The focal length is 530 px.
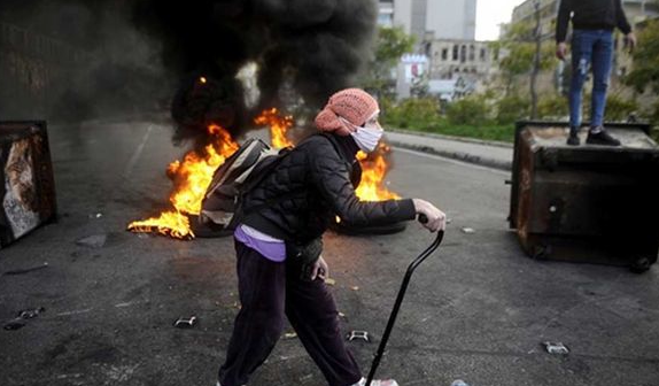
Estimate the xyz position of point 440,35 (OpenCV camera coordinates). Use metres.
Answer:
(14.32, -20.43, 68.70)

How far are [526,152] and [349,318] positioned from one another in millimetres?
2834

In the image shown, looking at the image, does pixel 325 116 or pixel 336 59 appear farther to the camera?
pixel 336 59

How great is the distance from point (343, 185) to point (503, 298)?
2.59m

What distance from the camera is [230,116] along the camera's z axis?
741cm

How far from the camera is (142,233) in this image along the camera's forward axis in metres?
6.08

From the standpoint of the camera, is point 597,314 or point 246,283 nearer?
point 246,283

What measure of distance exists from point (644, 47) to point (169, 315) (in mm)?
12242

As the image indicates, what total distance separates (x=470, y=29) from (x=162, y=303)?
237 feet

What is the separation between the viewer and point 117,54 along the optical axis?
66.7 feet

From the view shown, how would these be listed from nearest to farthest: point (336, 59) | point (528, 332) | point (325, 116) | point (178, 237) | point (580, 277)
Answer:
point (325, 116) < point (528, 332) < point (580, 277) < point (178, 237) < point (336, 59)

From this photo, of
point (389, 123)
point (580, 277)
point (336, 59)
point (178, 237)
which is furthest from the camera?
point (389, 123)

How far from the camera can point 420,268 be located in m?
5.06

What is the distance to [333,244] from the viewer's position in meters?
5.79

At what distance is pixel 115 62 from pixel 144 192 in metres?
14.7

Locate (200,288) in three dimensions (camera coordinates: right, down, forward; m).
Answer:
(-1.09, 0.81, 4.42)

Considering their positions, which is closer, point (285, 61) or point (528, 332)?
point (528, 332)

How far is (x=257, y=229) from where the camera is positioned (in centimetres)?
250

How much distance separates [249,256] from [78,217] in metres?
5.20

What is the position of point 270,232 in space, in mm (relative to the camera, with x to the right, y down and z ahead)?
(-280, 187, 2490)

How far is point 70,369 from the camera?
311 cm

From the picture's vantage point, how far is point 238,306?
405cm

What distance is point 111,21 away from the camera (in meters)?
15.2
